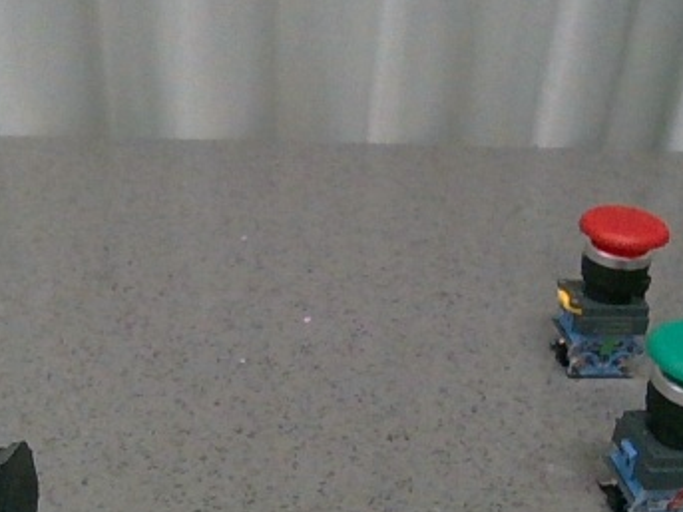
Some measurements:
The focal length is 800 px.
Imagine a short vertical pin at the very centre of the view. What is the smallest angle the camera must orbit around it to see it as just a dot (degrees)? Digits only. 64
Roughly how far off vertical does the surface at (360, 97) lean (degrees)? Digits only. 0
